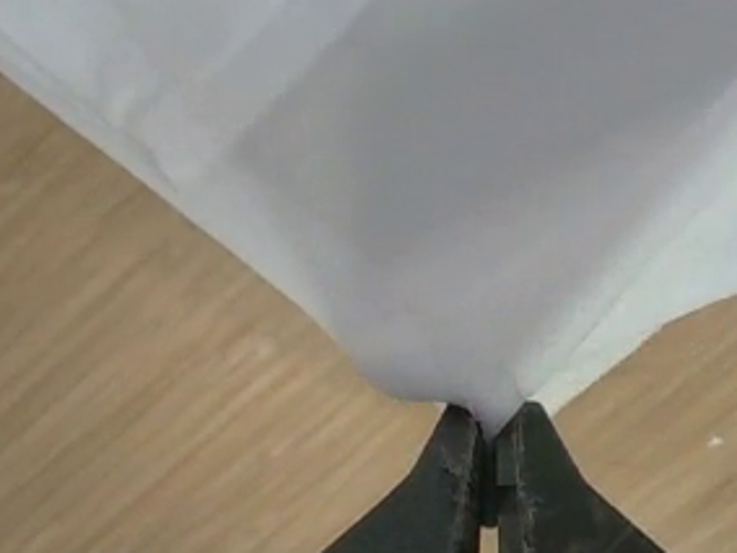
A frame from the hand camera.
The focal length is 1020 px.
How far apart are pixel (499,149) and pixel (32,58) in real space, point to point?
Around 99 mm
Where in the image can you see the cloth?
(546,16)
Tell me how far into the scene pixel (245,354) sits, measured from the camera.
Around 256 mm
